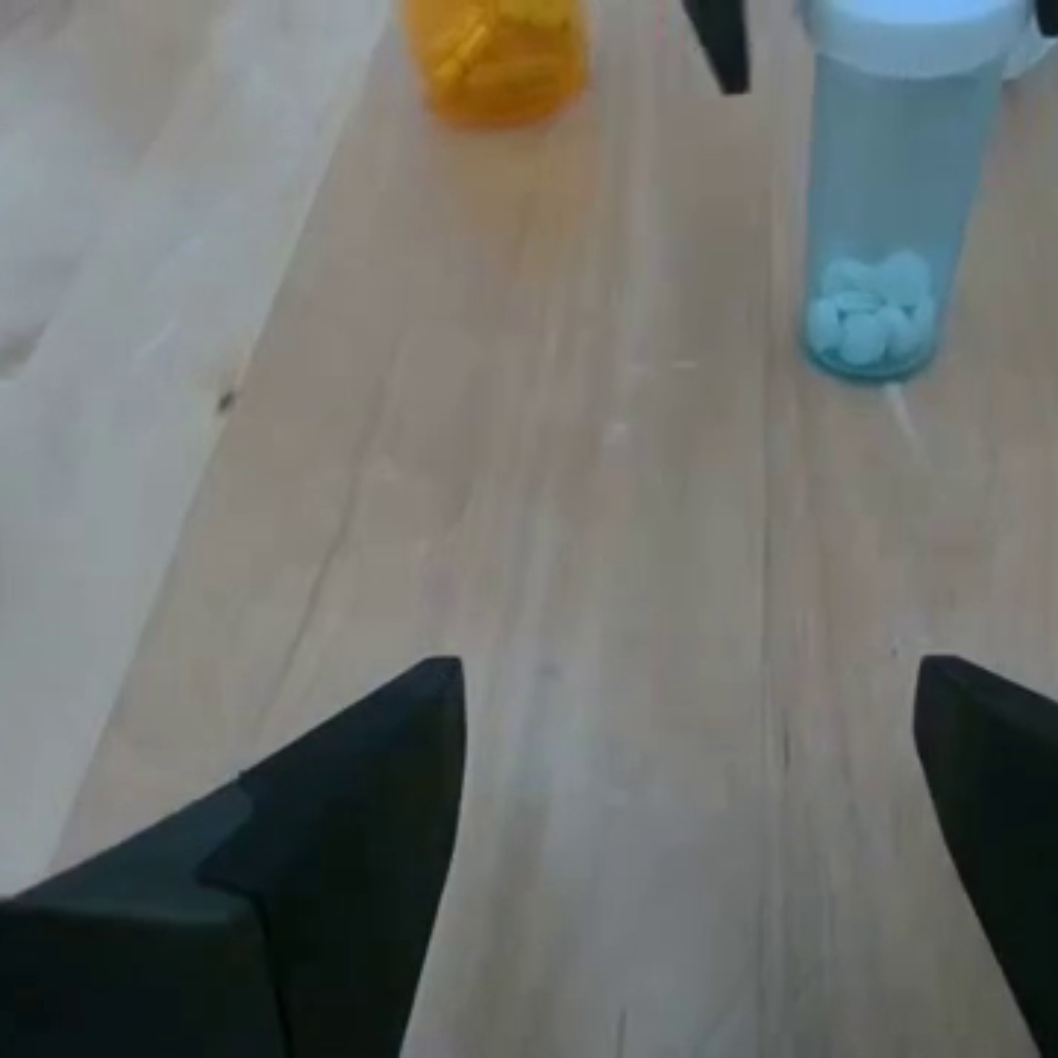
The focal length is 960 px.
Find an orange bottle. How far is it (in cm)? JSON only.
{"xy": [501, 48], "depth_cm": 19.2}
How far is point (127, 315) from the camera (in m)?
0.185
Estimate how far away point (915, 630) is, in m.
0.130
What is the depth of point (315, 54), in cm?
22.9
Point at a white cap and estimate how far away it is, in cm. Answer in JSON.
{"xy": [965, 42], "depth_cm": 10.4}
